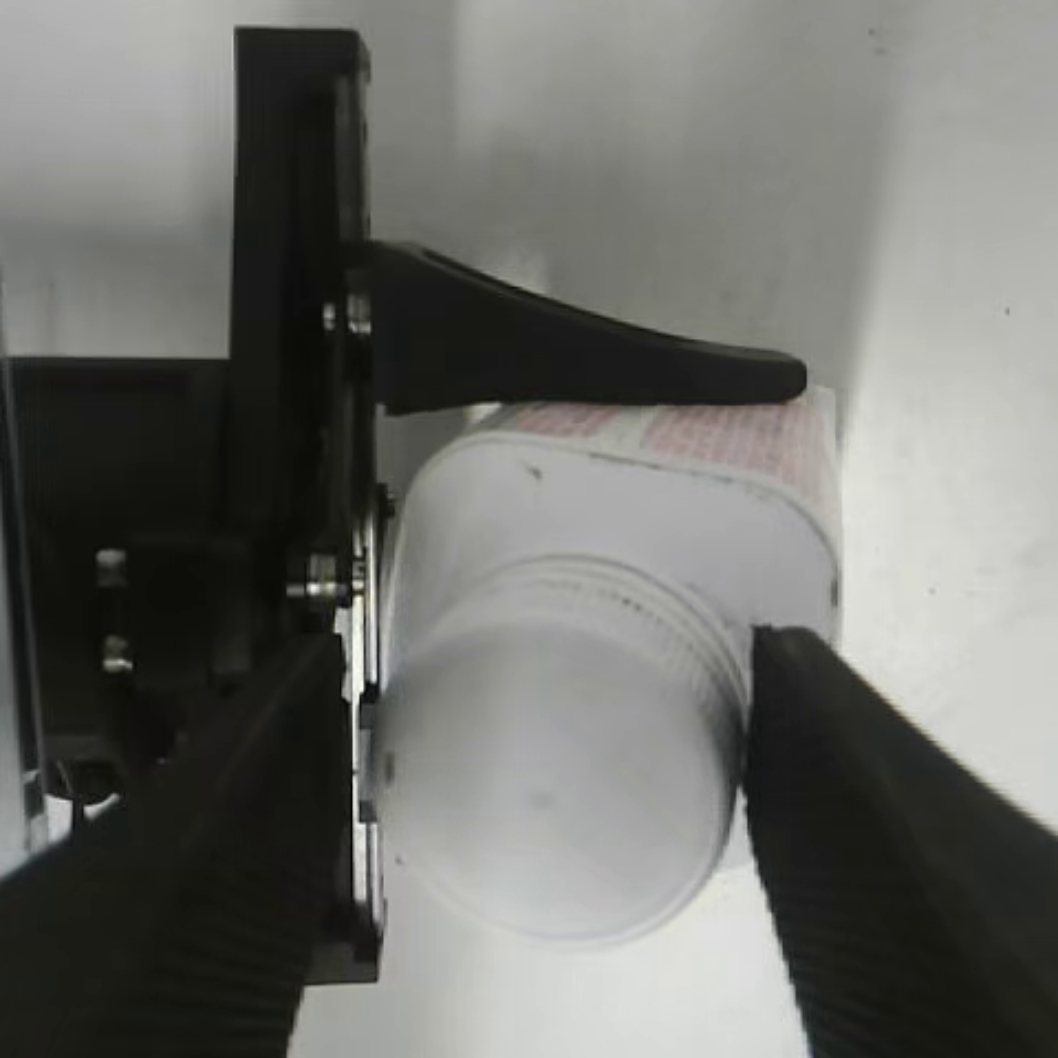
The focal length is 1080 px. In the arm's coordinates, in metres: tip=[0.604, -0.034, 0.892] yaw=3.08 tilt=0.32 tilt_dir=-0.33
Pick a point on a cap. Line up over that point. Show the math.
Cap: pixel (556, 776)
Where the gripper would land: (545, 716)
Gap right in the picture: about 0.004 m
Gap up in the picture: about -0.001 m
Picture right, in the arm's axes = (cos(yaw), sin(yaw)) = (cos(3.08), sin(3.08)) = (-0.998, 0.062)
Picture up, in the arm's axes = (-sin(yaw), cos(yaw)) = (-0.062, -0.998)
Move = gap right * picture right + gap up * picture up = 0.004 * (-0.998, 0.062) + (-0.001) * (-0.062, -0.998) = (-0.004, 0.001) m
Target = tip + move = (0.604, -0.034) + (-0.004, 0.001) = (0.600, -0.033) m
Length of the move = sqrt((-0.004)^2 + 0.001^2) = 0.004 m
Lined up already (within 0.02 m)? 0.004 < 0.02, so yes
